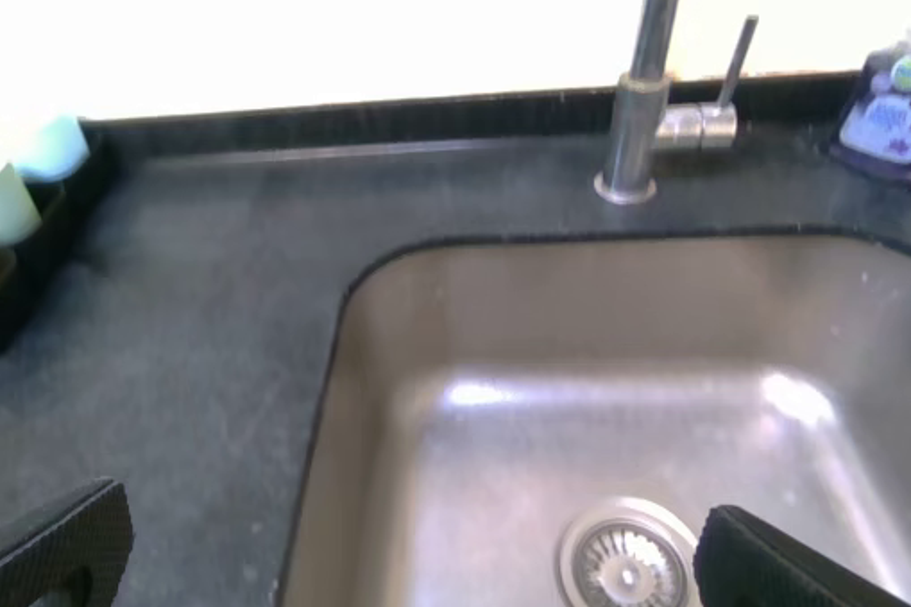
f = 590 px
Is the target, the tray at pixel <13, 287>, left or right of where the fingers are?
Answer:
Left
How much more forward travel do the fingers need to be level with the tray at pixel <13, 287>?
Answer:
26.8cm
